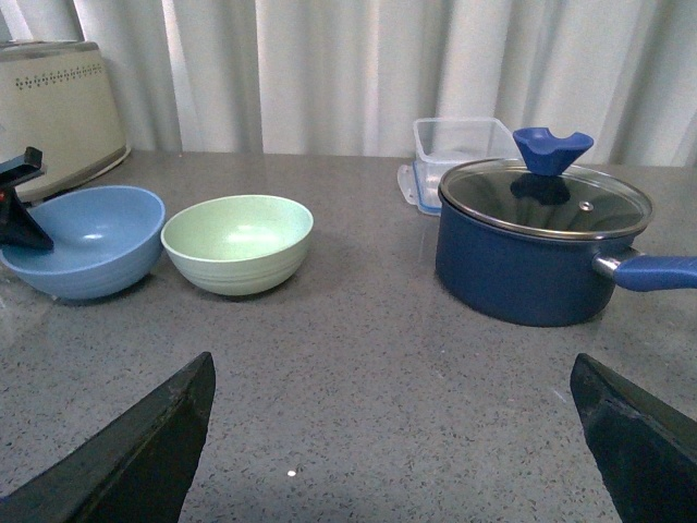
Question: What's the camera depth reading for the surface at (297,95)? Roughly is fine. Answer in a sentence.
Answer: Seen from the camera, the surface at (297,95) lies at a depth of 72cm.

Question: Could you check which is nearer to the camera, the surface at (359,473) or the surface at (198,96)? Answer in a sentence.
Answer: Looking at the surface at (359,473) and the surface at (198,96), the camera sits closer to the surface at (359,473).

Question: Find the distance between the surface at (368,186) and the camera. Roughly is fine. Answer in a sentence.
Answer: The camera is separated from the surface at (368,186) by 63cm.

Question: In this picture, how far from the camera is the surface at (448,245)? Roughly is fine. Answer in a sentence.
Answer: Relative to the camera, the surface at (448,245) sits at a depth of 38cm.

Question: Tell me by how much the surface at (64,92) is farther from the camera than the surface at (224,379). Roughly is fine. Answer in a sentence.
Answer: Relative to the camera, the surface at (64,92) is deeper than the surface at (224,379) by 28cm.

